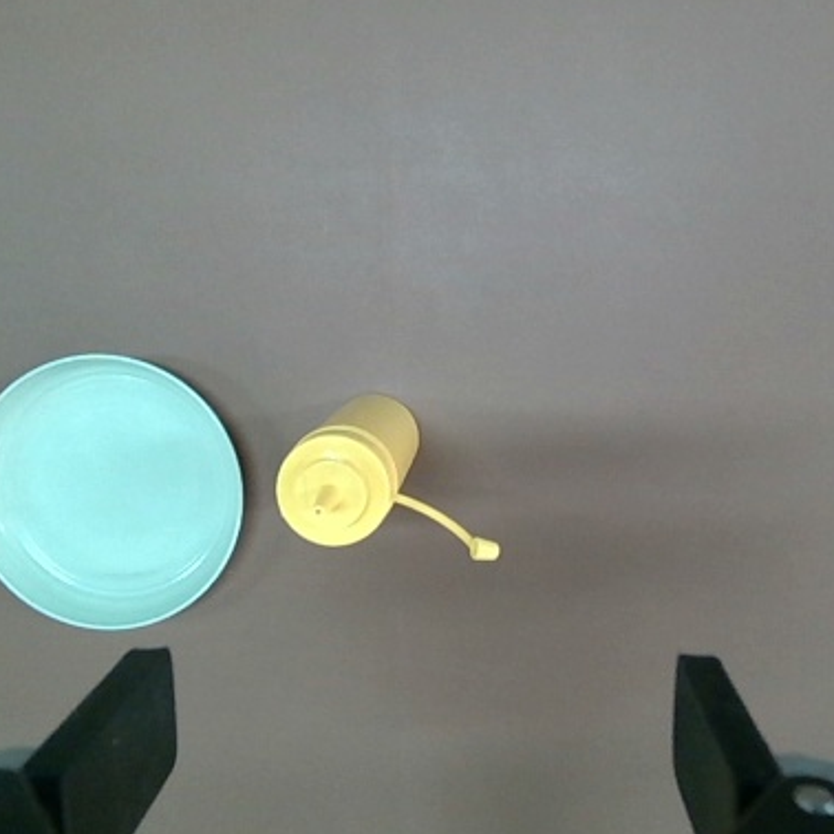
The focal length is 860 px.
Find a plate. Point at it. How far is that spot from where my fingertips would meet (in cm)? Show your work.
Where the fingertips would meet: at (432, 676), depth ≈ 16.4 cm
Plate: at (102, 477), depth ≈ 61.6 cm
Forward = object depth - fingertip depth = 61.6 - 16.4 = 45.2 cm
Right of the fingertips ≈ -26.9 cm
Down from the fingertips ≈ 2.1 cm
Straight-line distance = sqrt(forward^2 + right^2 + down^2) = sqrt(45.2^2 + (-26.9)^2 + 2.1^2) = 52.6 cm
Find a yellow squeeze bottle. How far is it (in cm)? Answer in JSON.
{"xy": [338, 482], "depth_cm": 44.8}
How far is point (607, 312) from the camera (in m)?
0.61
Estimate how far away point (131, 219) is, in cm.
60.7
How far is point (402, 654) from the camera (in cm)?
63.4
